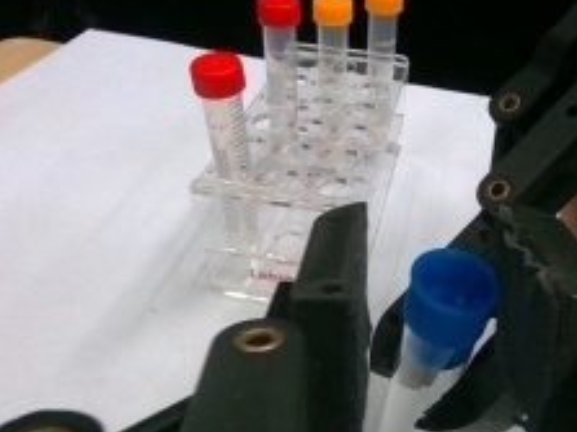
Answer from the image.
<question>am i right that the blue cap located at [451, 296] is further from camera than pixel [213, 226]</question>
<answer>Nope</answer>
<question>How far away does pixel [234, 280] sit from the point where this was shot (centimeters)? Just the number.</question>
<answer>31.2</answer>
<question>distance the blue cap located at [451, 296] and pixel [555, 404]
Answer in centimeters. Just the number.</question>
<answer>3.0</answer>
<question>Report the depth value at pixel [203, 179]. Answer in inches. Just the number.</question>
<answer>10.6</answer>
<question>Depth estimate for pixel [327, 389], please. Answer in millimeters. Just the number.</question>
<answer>78</answer>
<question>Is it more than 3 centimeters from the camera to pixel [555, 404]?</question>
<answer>Yep</answer>
